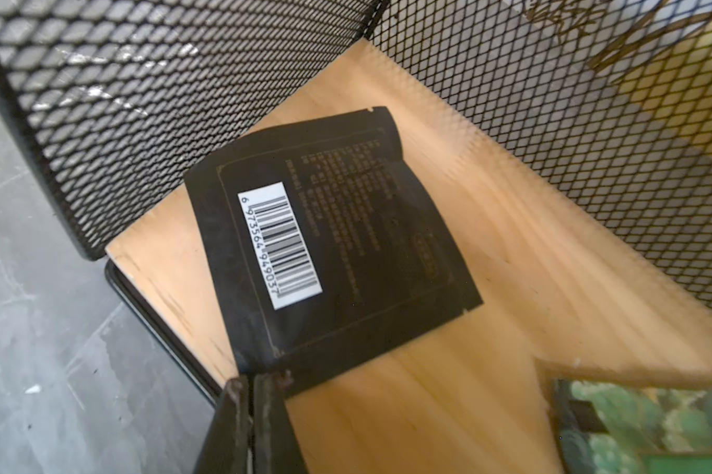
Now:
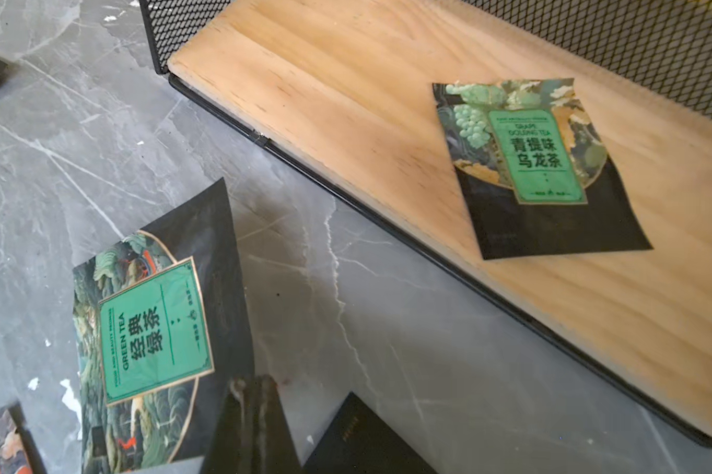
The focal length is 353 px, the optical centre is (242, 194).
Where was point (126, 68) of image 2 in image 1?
[46, 212]
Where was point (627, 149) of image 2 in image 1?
out of view
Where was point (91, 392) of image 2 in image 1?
out of view
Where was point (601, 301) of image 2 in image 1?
out of view
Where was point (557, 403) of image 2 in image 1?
out of view
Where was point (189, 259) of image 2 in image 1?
out of view
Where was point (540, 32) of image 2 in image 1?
[658, 263]
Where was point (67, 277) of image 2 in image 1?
out of view
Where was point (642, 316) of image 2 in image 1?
out of view
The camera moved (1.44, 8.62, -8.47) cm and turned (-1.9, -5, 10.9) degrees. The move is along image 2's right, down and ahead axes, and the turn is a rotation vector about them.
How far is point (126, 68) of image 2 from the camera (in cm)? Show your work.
In image 1: (46, 212)
Lens distortion: small, but non-square pixels can throw off triangulation
Estimated depth ≈ 21.4 cm
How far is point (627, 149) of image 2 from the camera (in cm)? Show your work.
In image 1: out of view, so can't triangulate
Estimated depth ≈ 17.8 cm
